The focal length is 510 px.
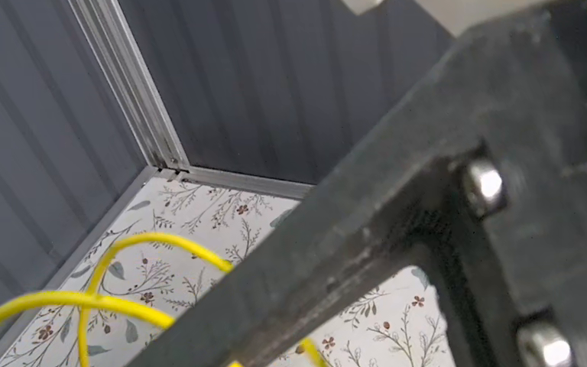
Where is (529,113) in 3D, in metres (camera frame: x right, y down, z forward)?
(0.029, -0.008, 0.063)

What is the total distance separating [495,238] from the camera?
6.3cm

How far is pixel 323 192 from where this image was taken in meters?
0.076

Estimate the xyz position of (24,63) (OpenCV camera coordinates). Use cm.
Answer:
(-28.2, -11.2, 59.1)

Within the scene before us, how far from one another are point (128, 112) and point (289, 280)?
2.251ft

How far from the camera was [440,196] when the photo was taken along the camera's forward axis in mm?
77

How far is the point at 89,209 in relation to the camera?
0.681 metres

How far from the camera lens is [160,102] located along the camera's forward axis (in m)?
0.720

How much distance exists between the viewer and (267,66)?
0.604 metres

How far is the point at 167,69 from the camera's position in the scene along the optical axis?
0.679 meters

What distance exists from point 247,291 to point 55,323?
550 millimetres

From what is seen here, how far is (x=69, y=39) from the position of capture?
637mm

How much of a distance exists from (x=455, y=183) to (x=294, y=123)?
0.570 meters

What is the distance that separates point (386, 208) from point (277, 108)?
1.864 feet

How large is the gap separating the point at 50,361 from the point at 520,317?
0.553 metres

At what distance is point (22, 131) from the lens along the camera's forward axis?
1.944 feet

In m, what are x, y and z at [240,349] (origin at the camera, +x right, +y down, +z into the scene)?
(-0.008, 0.024, 0.076)
